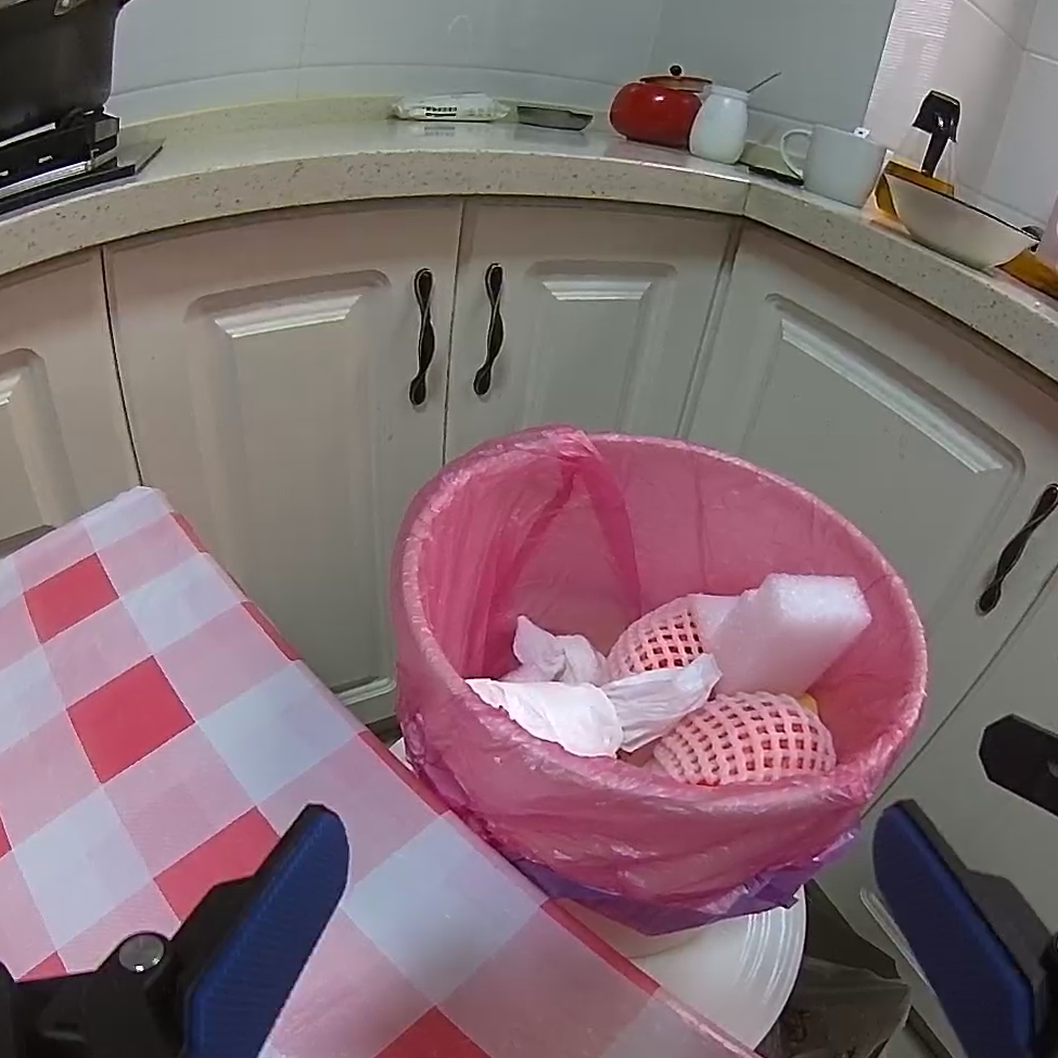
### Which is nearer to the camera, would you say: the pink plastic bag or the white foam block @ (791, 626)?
The white foam block.

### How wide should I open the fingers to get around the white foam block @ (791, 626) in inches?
2.8 inches.

